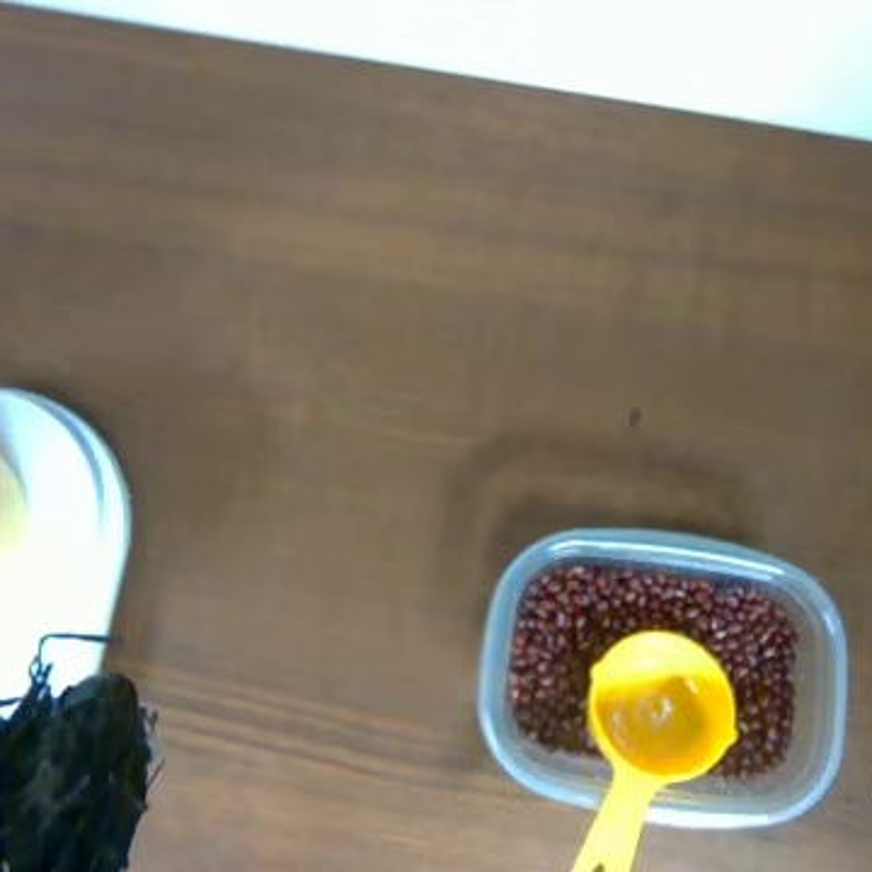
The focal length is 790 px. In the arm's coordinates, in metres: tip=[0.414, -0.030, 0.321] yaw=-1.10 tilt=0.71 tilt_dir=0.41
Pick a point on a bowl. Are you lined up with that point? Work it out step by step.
Bowl: pixel (710, 802)
Spot straight below the gripper: (498, 679)
Gap right in the picture ~ 0.092 m
Gap up in the picture ~ -0.050 m
Picture right, in the arm's axes = (cos(yaw), sin(yaw)) = (cos(-1.10), sin(-1.10)) = (0.454, -0.891)
Picture up, in the arm's axes = (-sin(yaw), cos(yaw)) = (0.891, 0.454)
Move = gap right * picture right + gap up * picture up = 0.092 * (0.454, -0.891) + (-0.050) * (0.891, 0.454) = (-0.003, -0.105) m
Target = tip + move = (0.414, -0.030) + (-0.003, -0.105) = (0.411, -0.135) m
Distance to move = sqrt((-0.003)**2 + (-0.105)**2) = 0.105 m
Lined up (within 0.02 m)? 0.105 >= 0.02, so no
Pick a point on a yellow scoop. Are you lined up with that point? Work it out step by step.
Yellow scoop: pixel (662, 693)
Spot straight below the gripper: (498, 679)
Gap right in the picture ~ 0.076 m
Gap up in the picture ~ -0.006 m
Picture right, in the arm's axes = (cos(yaw), sin(yaw)) = (cos(-1.10), sin(-1.10)) = (0.454, -0.891)
Picture up, in the arm's axes = (-sin(yaw), cos(yaw)) = (0.891, 0.454)
Move = gap right * picture right + gap up * picture up = 0.076 * (0.454, -0.891) + (-0.006) * (0.891, 0.454) = (0.029, -0.070) m
Target = tip + move = (0.414, -0.030) + (0.029, -0.070) = (0.443, -0.100) m
Distance to move = sqrt(0.029**2 + (-0.070)**2) = 0.076 m
Lined up (within 0.02 m)? 0.076 >= 0.02, so no
